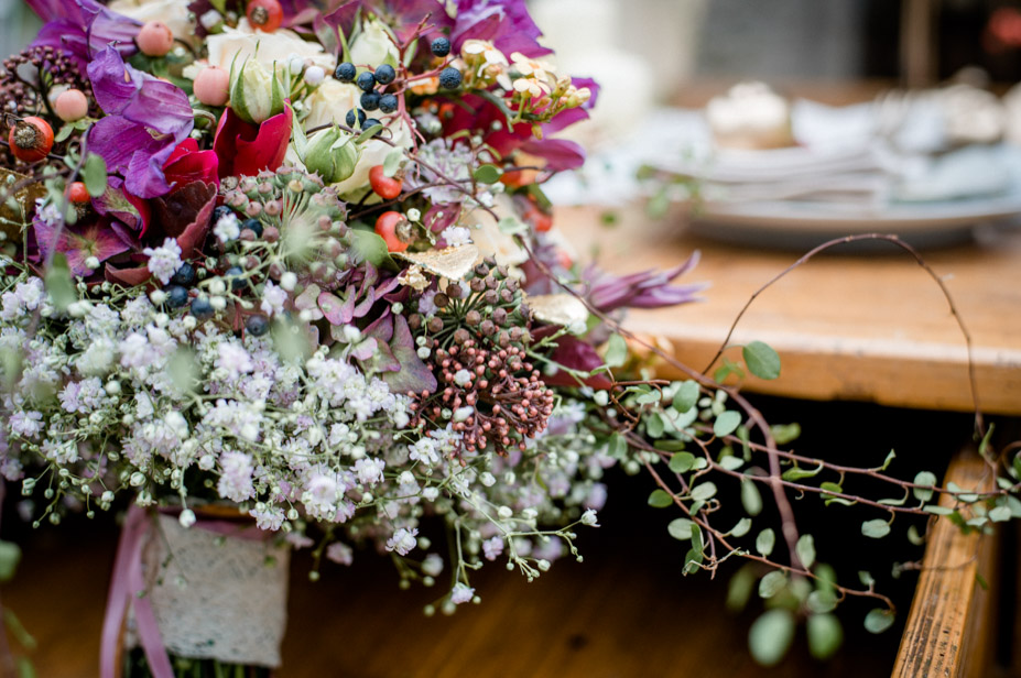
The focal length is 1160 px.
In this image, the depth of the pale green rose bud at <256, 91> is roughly 15.3 inches.
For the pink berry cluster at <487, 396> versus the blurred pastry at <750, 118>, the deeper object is the blurred pastry.
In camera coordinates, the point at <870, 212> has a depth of 24.9 inches.
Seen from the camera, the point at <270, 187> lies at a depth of 14.5 inches.
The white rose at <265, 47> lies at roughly 15.8 inches from the camera.
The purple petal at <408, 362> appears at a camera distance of 15.1 inches.
